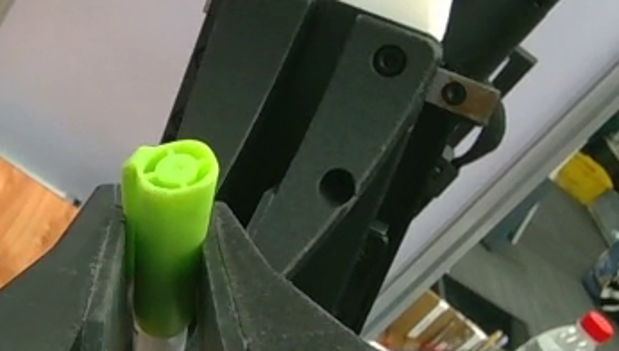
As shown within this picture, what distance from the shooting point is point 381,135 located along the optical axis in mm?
181

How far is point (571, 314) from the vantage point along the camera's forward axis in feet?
14.07

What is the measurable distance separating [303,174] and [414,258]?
75.4cm

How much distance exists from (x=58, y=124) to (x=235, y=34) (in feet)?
2.44

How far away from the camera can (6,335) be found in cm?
7.6

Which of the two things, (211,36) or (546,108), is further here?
(546,108)

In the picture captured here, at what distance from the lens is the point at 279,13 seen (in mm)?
187

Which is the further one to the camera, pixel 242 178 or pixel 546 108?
pixel 546 108

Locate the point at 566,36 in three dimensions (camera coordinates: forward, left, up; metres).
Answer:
(0.803, -0.246, 0.137)

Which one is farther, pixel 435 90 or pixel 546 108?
pixel 546 108

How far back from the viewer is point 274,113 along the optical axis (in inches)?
7.44

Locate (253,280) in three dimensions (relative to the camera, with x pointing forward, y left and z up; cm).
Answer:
(9.9, 0.7, -1.3)

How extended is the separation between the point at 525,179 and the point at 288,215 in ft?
2.40

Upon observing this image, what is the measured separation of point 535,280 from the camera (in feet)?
14.22

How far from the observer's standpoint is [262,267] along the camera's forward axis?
105mm

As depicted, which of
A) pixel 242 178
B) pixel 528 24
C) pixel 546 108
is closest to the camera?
pixel 242 178

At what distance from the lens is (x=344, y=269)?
0.20 metres

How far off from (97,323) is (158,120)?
80.4 cm

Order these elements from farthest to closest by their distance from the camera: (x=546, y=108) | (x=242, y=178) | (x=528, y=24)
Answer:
(x=546, y=108), (x=528, y=24), (x=242, y=178)

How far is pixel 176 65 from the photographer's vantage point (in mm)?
835

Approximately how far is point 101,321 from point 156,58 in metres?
0.78

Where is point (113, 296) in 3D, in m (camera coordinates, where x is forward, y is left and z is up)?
(0.096, 0.025, -0.015)

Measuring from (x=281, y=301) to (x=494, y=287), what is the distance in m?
3.92
